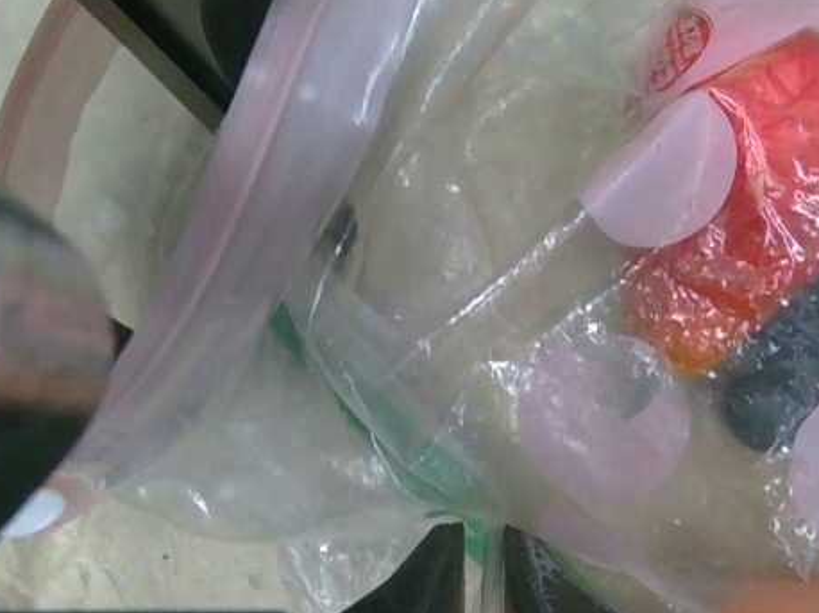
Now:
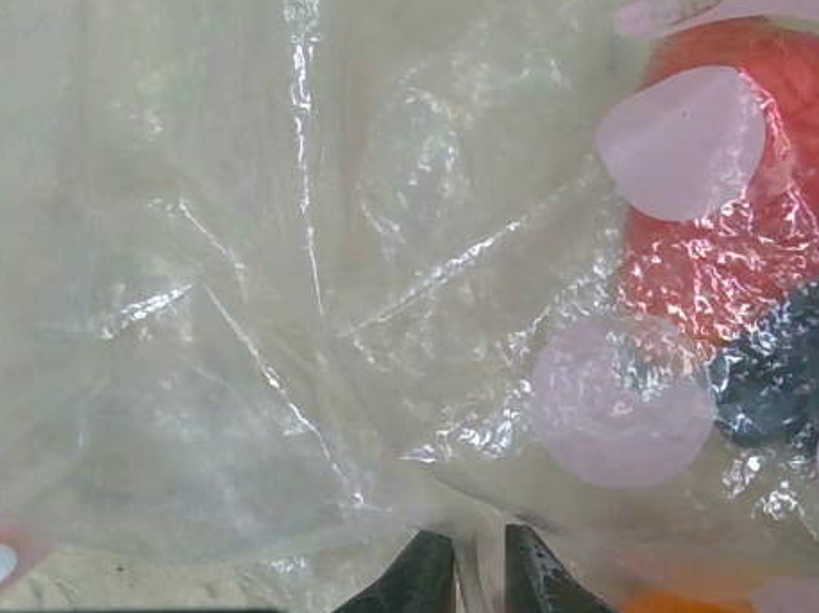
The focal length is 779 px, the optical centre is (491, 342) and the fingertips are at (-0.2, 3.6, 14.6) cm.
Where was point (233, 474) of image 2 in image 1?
[274, 463]
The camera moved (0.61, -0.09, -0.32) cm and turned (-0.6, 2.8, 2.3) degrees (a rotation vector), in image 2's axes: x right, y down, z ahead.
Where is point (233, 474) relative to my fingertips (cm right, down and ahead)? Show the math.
In image 1: (274, 463)
Lens distortion: small
Without the rotation = (274, 463) rotated by (0.6, -2.8, -2.3) degrees = (238, 466)
Shift in y = 466 - 474 = -8 px, too small to triangulate
Depth by eye ~ 20.0 cm
Right of the camera = (x - centre x) * depth / focal length = (233 - 491) * 20.0 / 779 = -6.6 cm
Down from the camera = (y - centre y) * depth / focal length = (474 - 342) * 20.0 / 779 = 3.4 cm
From the fingertips = (right, down, depth) - fingertips = (-6.6, 3.4, 20.0) - (-0.2, 3.6, 14.6) = (-6.4, -0.2, 5.4) cm
Is that point where the fingertips would close? no
